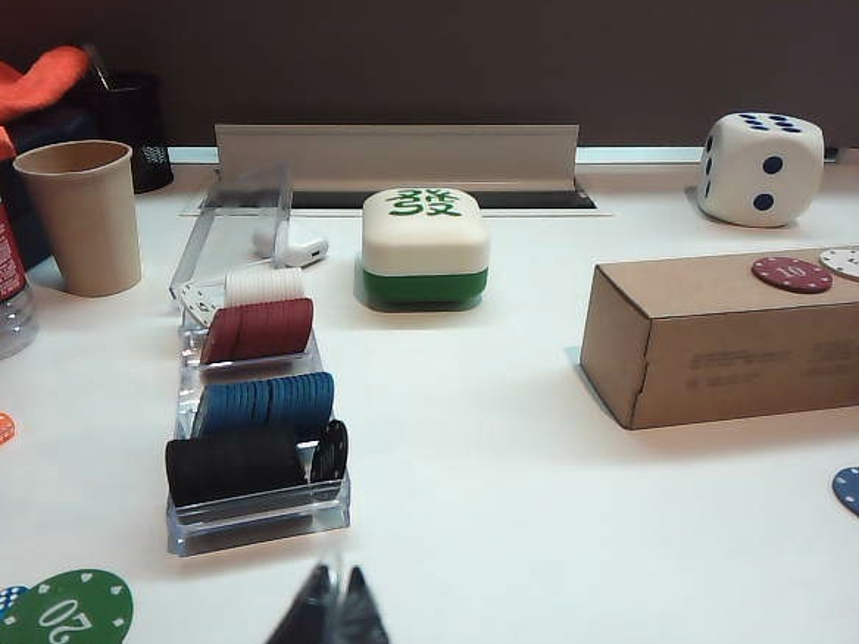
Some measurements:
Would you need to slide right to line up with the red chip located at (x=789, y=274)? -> Yes.
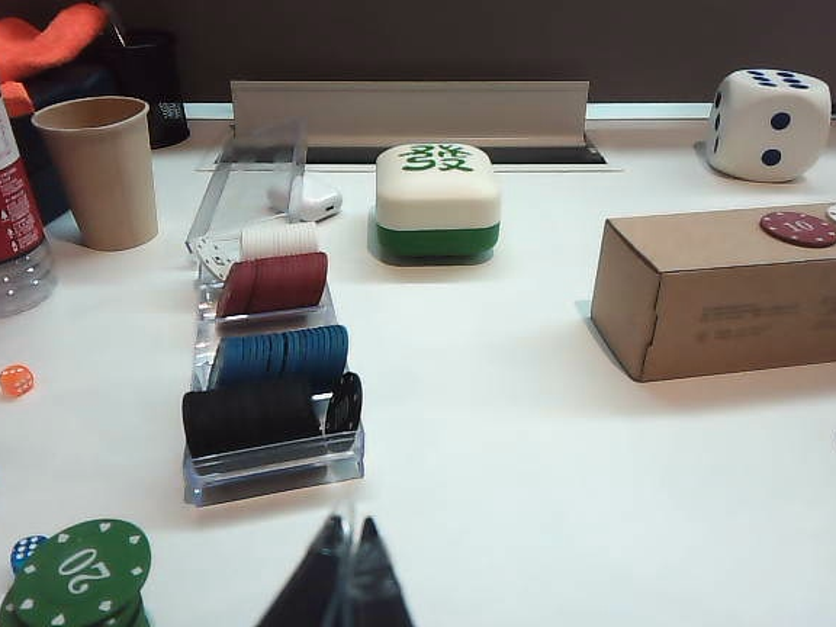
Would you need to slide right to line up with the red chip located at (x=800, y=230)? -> Yes.
